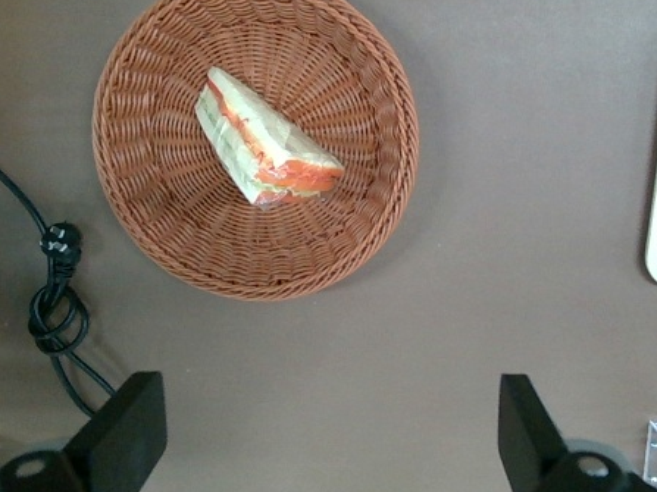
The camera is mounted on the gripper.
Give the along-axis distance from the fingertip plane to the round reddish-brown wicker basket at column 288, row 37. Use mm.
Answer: Around 394 mm
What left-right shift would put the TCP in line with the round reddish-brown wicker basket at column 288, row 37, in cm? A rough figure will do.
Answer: 7 cm left
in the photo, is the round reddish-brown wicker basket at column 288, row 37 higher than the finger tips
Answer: Yes
